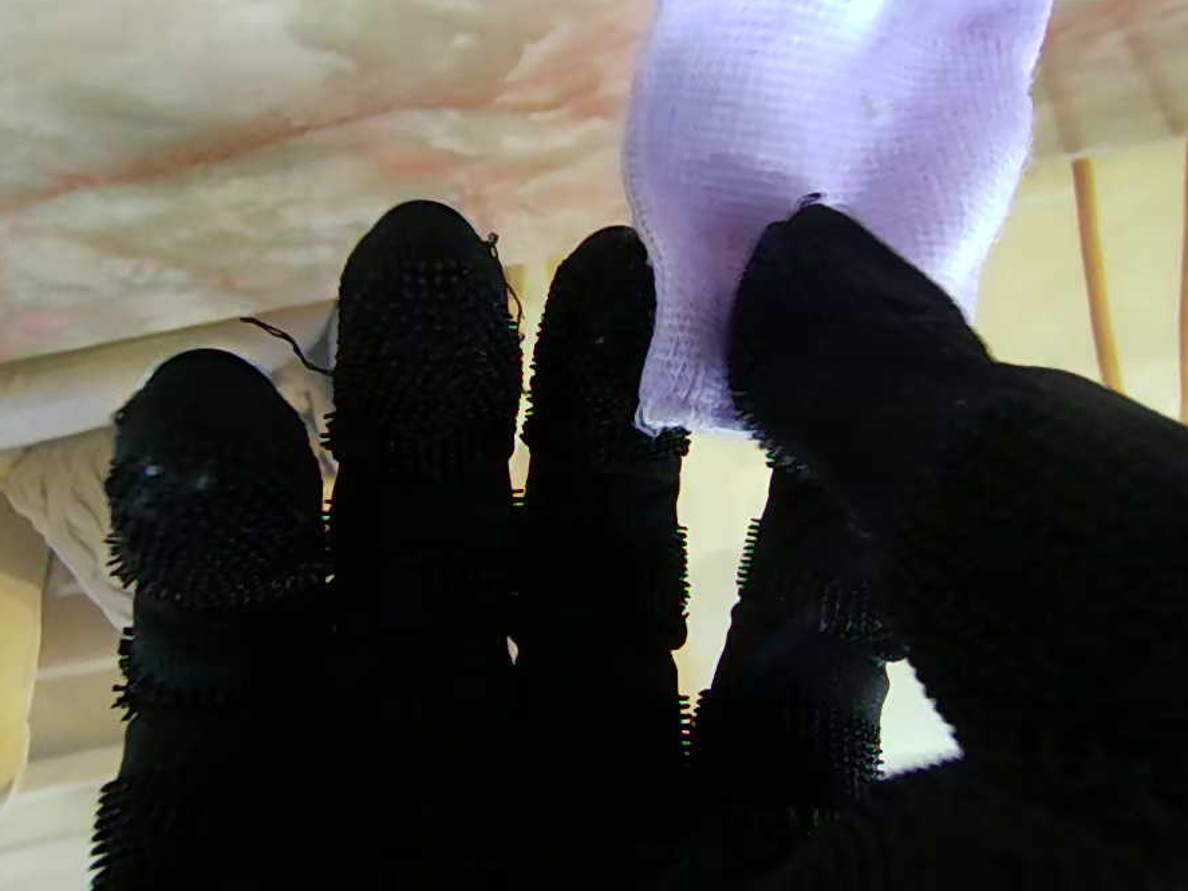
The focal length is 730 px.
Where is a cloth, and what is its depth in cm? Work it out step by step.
Position in the image: (835, 75)
Edges: (626, 178), (1018, 178)
Apparent span = 1018 - 626 = 392 px
Physical span ≈ 5.8 cm
Distance from the camera = focal length · physical span / apparent span = 730 · 5.8 / 392 = 10.8 cm
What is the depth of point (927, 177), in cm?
10.6
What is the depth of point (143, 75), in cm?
17.5
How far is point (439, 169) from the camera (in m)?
0.258
